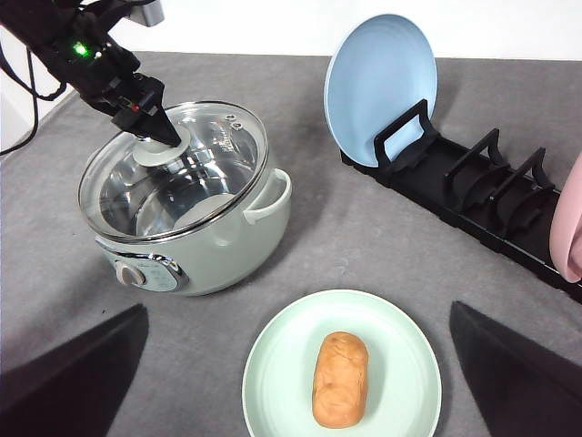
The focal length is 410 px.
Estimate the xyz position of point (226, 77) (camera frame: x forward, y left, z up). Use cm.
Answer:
(87.2, 15.2, 29.5)

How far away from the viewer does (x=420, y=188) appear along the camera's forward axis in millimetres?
570

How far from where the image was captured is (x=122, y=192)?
1.798 ft

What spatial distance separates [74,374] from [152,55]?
106.1 cm

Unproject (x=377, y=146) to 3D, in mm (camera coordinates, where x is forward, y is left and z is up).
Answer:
(563, -108, 98)

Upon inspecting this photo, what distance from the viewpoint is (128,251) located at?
45.5 centimetres

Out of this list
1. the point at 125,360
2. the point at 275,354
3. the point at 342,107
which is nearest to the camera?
the point at 125,360

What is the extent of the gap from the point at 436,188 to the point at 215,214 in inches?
12.08

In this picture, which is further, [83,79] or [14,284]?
[14,284]

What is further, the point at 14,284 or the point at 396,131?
the point at 14,284

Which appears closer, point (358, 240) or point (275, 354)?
point (275, 354)

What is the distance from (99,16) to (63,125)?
595mm

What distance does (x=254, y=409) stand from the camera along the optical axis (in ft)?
1.39

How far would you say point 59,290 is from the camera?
0.59 metres

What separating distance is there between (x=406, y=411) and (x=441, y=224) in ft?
0.79

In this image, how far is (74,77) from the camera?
0.39m

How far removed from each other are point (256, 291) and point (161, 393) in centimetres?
15.8

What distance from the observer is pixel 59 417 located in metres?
0.08

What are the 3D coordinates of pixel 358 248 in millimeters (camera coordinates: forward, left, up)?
(540, -79, -42)

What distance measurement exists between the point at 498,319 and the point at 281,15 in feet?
2.25

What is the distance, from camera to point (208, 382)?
18.43 inches

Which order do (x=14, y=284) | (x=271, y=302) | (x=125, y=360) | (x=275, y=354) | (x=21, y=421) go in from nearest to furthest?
(x=21, y=421), (x=125, y=360), (x=275, y=354), (x=271, y=302), (x=14, y=284)

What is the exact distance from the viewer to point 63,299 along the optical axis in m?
0.58
